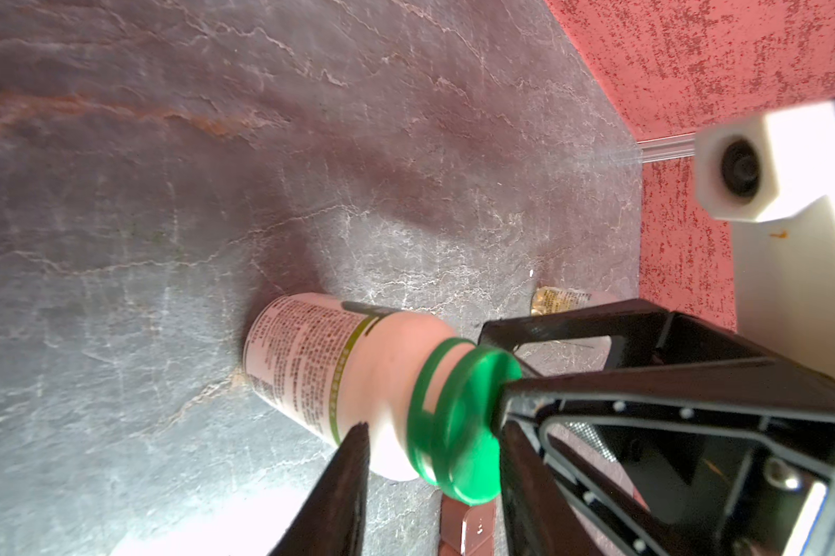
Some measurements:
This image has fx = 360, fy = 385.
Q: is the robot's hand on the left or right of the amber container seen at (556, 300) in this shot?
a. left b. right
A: a. left
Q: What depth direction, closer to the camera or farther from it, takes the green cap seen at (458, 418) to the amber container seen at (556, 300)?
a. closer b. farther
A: b. farther
